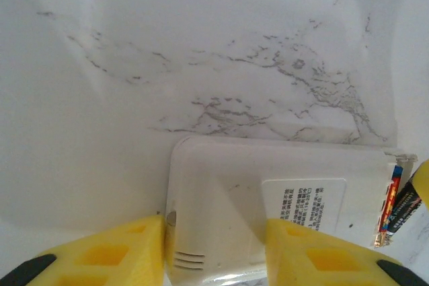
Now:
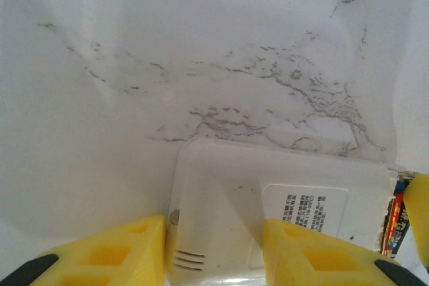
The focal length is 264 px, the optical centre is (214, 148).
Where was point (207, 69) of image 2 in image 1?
[209, 59]
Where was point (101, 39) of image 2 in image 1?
[101, 28]
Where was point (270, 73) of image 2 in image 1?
[273, 62]
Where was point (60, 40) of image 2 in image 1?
[60, 29]
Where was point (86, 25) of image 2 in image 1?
[86, 13]
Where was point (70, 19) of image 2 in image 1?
[70, 7]
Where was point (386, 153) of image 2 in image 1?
[389, 143]
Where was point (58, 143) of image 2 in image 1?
[60, 134]
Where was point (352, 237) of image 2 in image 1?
[351, 225]
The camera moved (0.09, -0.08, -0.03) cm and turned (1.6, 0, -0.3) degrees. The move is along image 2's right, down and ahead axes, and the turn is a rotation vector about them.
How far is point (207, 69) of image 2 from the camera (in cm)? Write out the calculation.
In image 1: (209, 59)
Lens distortion: small
Corrected for the turn = (209, 59) rotated by (-1.6, 0, 0.3) degrees = (209, 67)
Shift in x = 209 - 207 = 2 px, too small to triangulate
Depth: about 9.0 cm
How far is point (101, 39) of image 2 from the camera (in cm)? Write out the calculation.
In image 1: (101, 28)
Lens distortion: small
Corrected for the turn = (101, 28) rotated by (-1.6, 0, 0.3) degrees = (103, 36)
Shift in y = 36 - 39 = -3 px, too small to triangulate
Depth: about 7.5 cm
